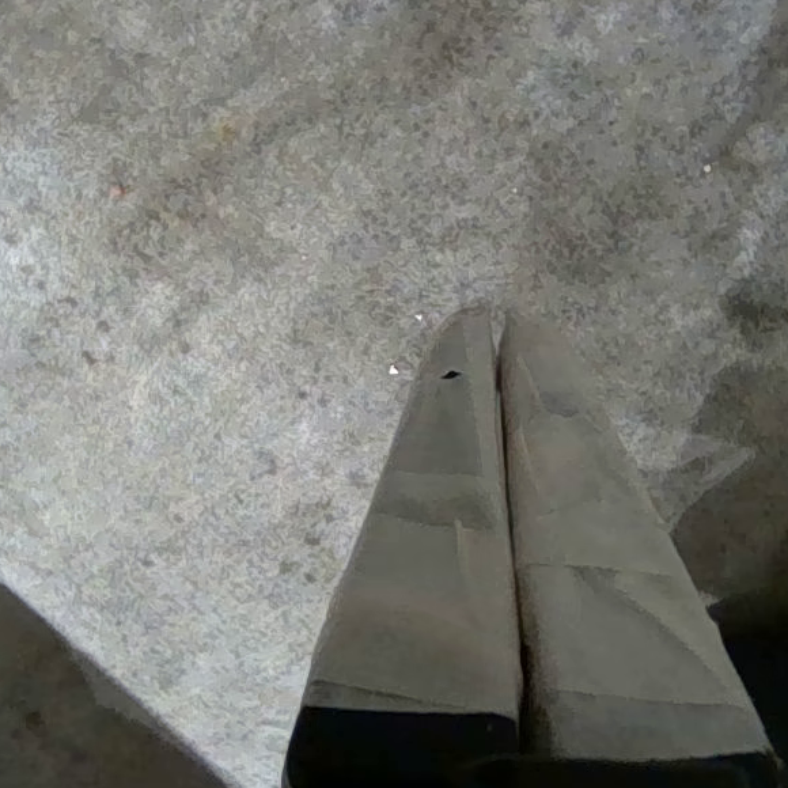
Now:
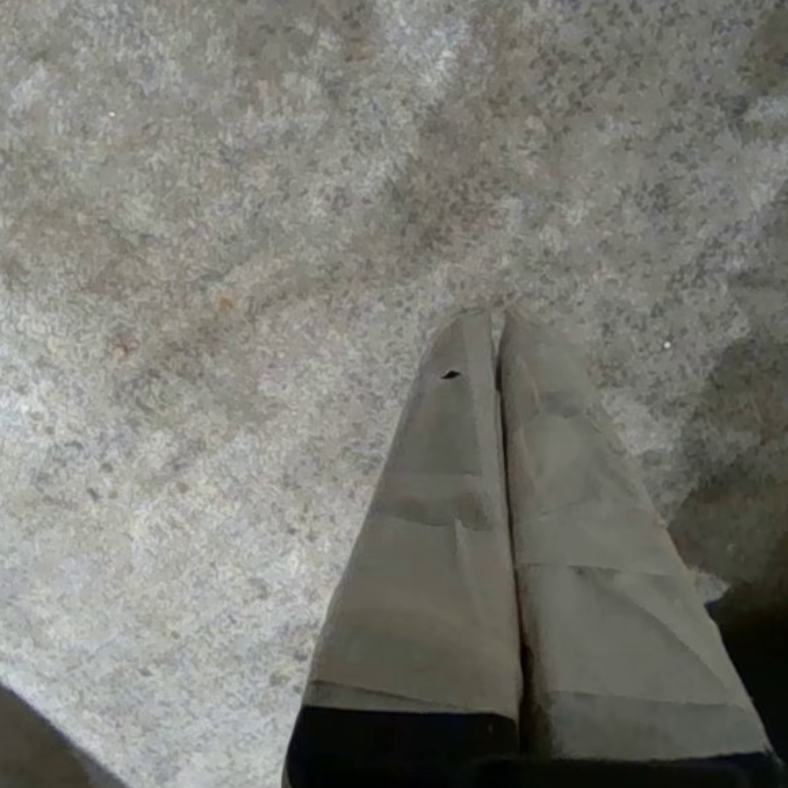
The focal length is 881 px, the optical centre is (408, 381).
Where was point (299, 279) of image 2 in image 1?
[308, 101]
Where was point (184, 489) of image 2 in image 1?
[186, 349]
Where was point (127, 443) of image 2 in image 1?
[124, 297]
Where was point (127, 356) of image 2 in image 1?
[123, 196]
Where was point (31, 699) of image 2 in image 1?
[27, 595]
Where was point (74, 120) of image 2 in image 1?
out of view
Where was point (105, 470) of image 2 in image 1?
[101, 330]
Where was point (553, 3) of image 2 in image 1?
out of view
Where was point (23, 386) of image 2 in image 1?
[13, 235]
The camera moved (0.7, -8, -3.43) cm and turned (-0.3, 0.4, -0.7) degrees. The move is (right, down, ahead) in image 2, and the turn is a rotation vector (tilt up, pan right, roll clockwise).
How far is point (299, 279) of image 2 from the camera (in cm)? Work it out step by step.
Match in image 1: (308, 101)
Lens distortion: small
Corrected for the turn = (308, 101) rotated by (0.3, -0.4, 0.7) degrees = (305, 94)
Disparity in y = 94 − 279 = -185 px
Pixels from centre = 94 − 381 = -287 px
Depth = (focal length × move down − pixels from centre × move ahead) ÷ disparity = (881 × (-8) − (-287) × (-3.43)) ÷ (-185) = (-7048 − 984.41) ÷ (-185) = -8032.41 ÷ (-185) = 43.4 cm
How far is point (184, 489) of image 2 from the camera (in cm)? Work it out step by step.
Match in image 1: (186, 349)
Lens distortion: small
Corrected for the turn = (186, 349) rotated by (0.3, -0.4, 0.7) degrees = (180, 342)
Disparity in y = 342 − 489 = -147 px
Pixels from centre = 342 − 381 = -39 px
Depth = (focal length × move down − pixels from centre × move ahead) ÷ disparity = (881 × (-8) − (-39) × (-3.43)) ÷ (-147) = (-7048 − 133.77) ÷ (-147) = -7181.77 ÷ (-147) = 48.9 cm
